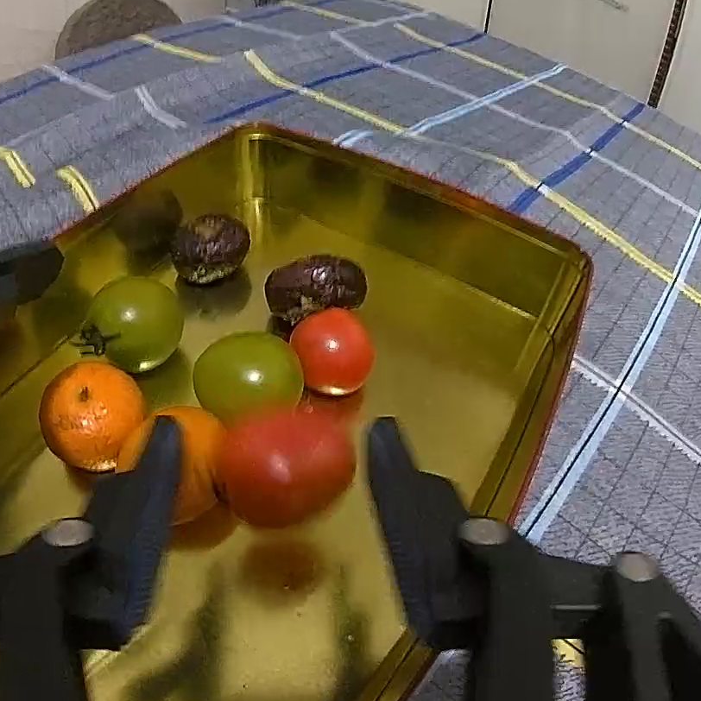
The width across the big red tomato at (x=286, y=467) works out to 30 mm.
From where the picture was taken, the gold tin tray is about 214 mm away.
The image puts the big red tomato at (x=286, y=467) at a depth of 104 mm.
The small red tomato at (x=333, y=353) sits 182 mm from the camera.
